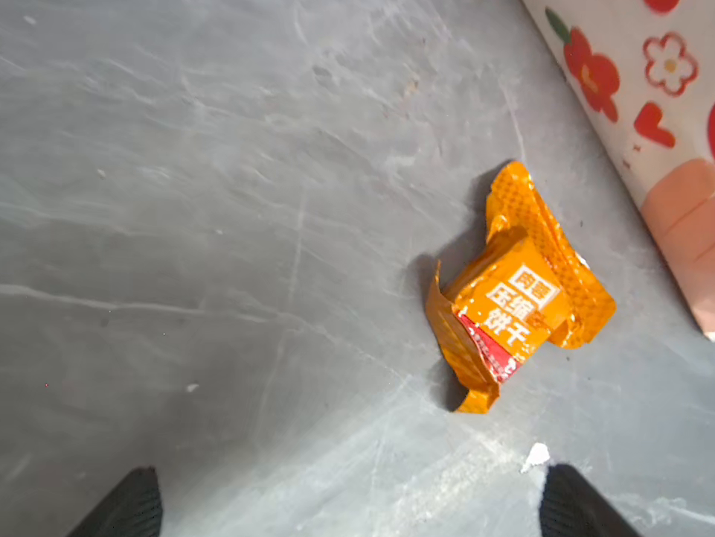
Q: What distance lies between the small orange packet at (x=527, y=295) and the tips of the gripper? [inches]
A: 4.0
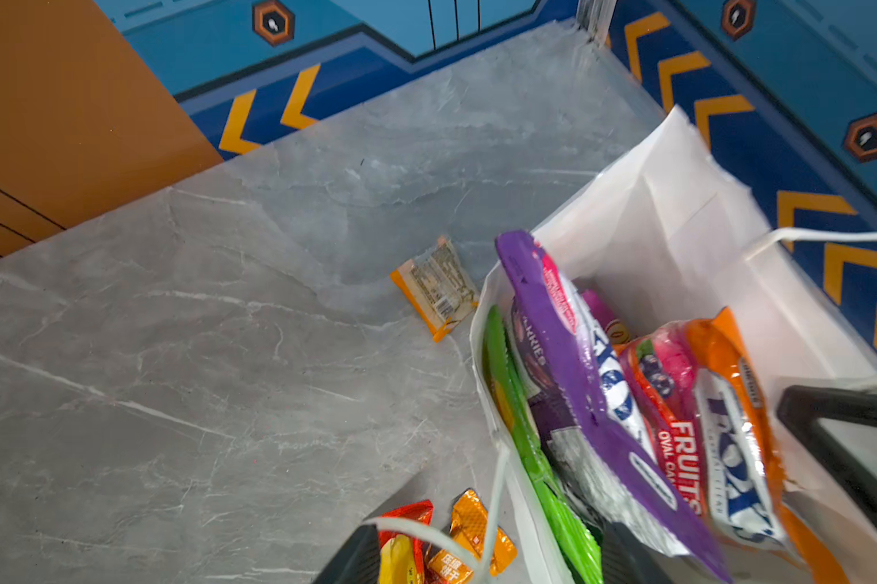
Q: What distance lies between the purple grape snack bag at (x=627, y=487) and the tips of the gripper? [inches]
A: 3.1
